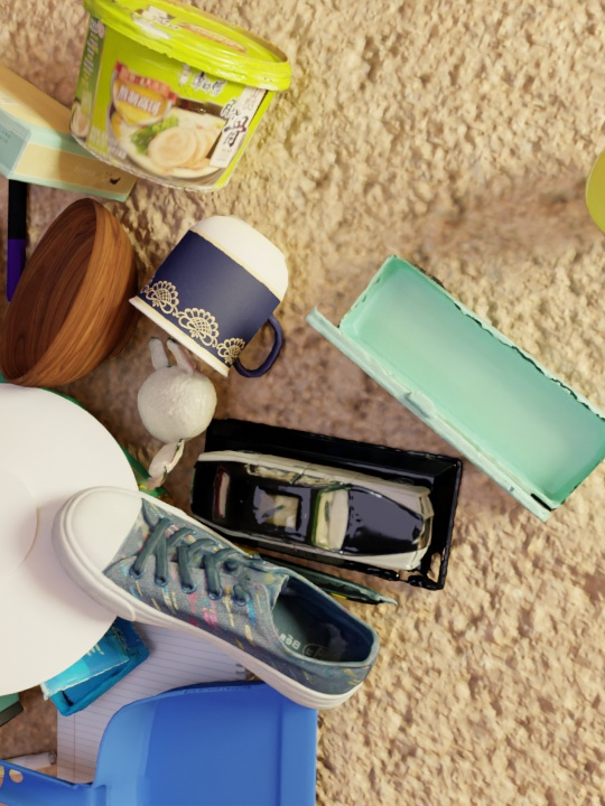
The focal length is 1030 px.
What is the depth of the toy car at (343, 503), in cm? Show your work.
Edges: (192, 479), (453, 525)
Actual size ≈ 18.1 cm
Size in the image = √((453 − 192)² + (525 − 479)²) = 265 px
Depth = focal length × actual size ÷ size in the image = 1030 × 18.1 ÷ 265 = 70.4 cm
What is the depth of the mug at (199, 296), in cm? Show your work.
Edges: (169, 253), (282, 347)
Actual size ≈ 10.2 cm
Size in the image = √((282 − 169)² + (347 − 253)²) = 147 px
Depth = focal length × actual size ÷ size in the image = 1030 × 10.2 ÷ 147 = 71.5 cm
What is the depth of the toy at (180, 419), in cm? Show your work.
Edges: (153, 337), (153, 490)
Actual size ≈ 11.1 cm
Size in the image = 490 − 337 = 153 px
Depth = focal length × actual size ÷ size in the image = 1030 × 11.1 ÷ 153 = 74.7 cm
